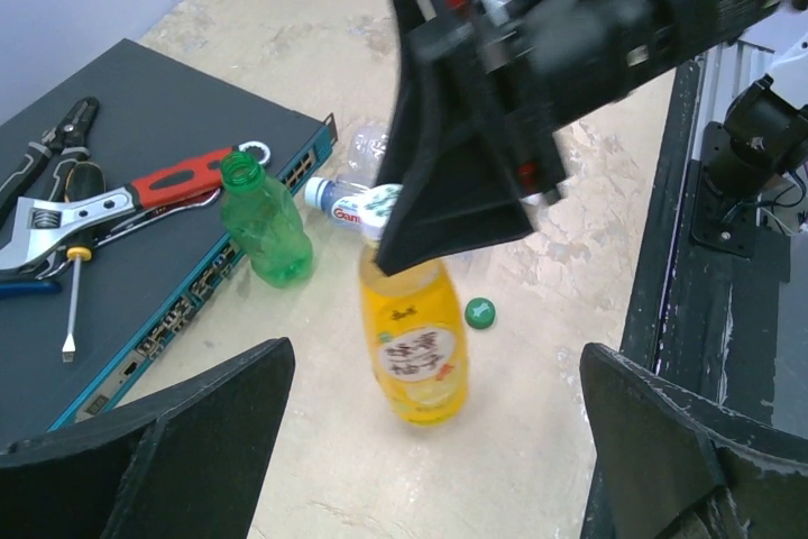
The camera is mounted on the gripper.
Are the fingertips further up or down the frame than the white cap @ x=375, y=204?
The fingertips are further down in the frame.
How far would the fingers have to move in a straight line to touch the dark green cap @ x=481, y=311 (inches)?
12.8 inches in a straight line.
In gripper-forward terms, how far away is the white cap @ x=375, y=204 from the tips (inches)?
4.0 inches.
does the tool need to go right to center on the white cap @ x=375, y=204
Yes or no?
No
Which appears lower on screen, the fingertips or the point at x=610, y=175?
In the frame, the fingertips appear lower than the point at x=610, y=175.
